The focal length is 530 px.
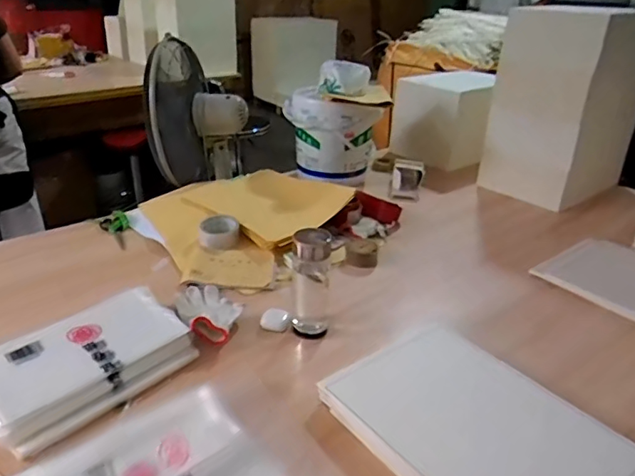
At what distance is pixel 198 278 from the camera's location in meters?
1.061

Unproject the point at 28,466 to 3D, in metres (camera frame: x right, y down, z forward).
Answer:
(-0.370, 0.292, 0.665)

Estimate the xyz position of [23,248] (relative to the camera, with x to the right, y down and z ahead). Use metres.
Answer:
(-0.686, 0.024, 1.212)

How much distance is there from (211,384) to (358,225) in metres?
0.606

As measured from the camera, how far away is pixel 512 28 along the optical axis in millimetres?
1320

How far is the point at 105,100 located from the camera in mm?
2469

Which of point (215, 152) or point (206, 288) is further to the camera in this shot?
point (215, 152)

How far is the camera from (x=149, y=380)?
2.635ft

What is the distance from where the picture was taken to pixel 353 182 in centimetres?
152.8

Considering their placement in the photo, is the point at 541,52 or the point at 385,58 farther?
the point at 385,58

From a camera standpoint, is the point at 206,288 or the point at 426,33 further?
the point at 426,33

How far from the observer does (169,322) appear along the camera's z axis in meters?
0.863

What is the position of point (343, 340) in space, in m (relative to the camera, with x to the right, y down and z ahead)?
(0.046, 0.183, 0.942)

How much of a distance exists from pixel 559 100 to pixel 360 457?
102.9 cm

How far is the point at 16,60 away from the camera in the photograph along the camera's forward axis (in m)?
2.094

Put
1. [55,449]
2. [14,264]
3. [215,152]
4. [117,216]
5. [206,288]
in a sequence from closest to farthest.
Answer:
[55,449]
[206,288]
[14,264]
[117,216]
[215,152]

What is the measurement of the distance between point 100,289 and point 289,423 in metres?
0.588

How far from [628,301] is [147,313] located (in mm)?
866

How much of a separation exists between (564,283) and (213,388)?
2.366 feet

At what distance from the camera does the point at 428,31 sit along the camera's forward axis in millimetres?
2353

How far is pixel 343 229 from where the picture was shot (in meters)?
1.262

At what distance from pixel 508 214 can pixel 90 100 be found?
76.27 inches

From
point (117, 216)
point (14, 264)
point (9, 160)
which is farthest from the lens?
point (9, 160)
